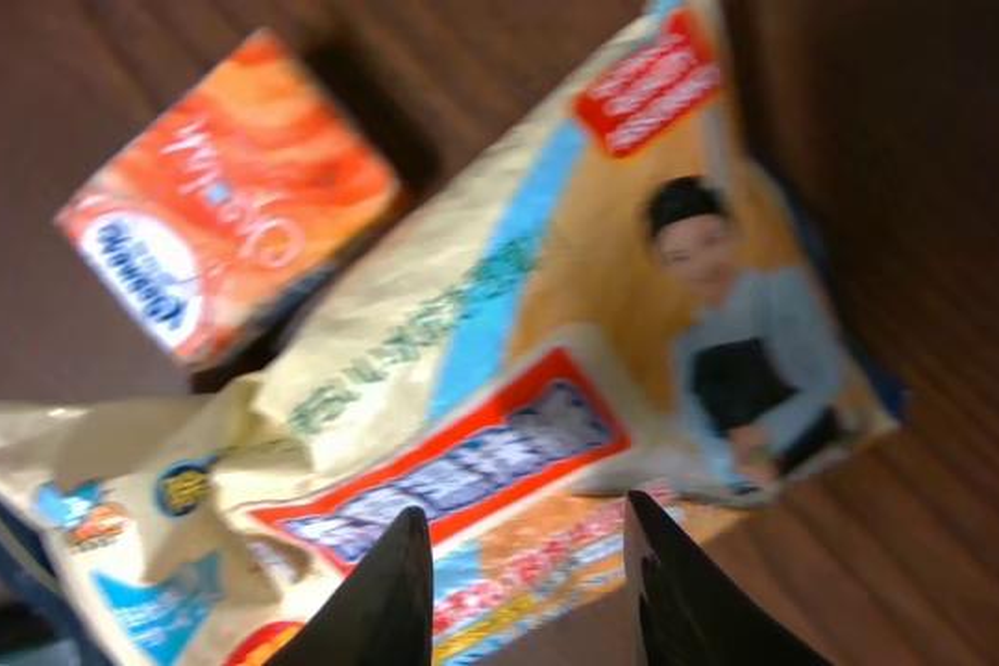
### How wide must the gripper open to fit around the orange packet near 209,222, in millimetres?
69 millimetres.

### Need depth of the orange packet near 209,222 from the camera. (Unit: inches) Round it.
6 inches.

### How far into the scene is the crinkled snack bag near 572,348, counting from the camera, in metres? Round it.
0.12 metres.

